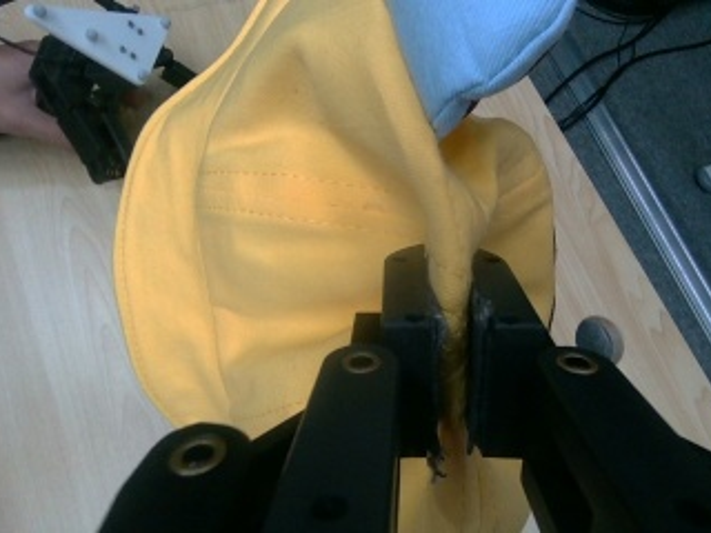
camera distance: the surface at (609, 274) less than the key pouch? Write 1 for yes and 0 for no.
I don't see the key pouch anywhere in the frame.
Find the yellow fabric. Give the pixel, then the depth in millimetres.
(454, 318), 90 millimetres
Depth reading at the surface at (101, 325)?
Roughly 397 millimetres.
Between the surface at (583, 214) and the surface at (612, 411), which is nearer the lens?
The surface at (612, 411).
